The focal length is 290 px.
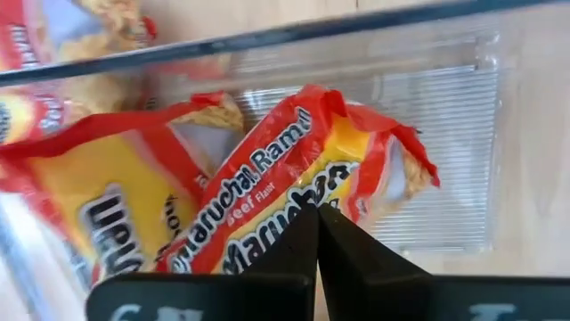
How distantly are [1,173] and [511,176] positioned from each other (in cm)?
23.8

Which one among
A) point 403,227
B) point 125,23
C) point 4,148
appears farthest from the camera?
point 403,227

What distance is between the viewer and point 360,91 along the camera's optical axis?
17.0 cm

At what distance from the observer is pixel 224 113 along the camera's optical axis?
0.166m

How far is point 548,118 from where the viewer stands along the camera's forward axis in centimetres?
16.0

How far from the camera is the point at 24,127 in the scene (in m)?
0.153

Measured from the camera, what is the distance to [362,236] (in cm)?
7.6

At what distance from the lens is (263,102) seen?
180 millimetres

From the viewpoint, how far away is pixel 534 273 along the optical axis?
0.618 ft

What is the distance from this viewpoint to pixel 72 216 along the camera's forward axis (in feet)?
0.319

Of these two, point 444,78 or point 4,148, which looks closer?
point 4,148

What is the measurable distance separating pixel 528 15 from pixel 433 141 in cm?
7.7

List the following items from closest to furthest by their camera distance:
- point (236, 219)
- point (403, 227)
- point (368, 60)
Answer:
1. point (236, 219)
2. point (368, 60)
3. point (403, 227)

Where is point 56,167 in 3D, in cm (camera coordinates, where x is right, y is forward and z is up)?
(-7.7, 9.5, -0.1)

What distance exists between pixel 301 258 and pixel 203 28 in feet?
0.521

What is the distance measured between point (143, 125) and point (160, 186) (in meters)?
0.028

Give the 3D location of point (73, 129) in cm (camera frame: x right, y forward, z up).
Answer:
(-7.9, 10.5, 1.2)

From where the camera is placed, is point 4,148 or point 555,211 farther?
point 555,211

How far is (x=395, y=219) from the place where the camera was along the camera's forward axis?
19.1 centimetres

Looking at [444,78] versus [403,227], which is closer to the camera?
[444,78]

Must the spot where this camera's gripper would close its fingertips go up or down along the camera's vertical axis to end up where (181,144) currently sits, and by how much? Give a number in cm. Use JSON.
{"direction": "up", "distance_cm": 2.8}

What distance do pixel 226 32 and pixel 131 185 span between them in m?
0.108

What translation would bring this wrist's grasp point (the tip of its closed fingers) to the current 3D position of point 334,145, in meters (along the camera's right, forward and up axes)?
(0.009, 0.007, 0.026)

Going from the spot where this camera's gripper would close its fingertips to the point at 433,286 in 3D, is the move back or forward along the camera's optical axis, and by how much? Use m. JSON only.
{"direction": "back", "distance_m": 0.075}

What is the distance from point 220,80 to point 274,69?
0.035 meters

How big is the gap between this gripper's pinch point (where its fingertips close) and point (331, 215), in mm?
18

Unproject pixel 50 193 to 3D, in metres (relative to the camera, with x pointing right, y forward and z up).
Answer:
(-0.077, 0.093, -0.010)
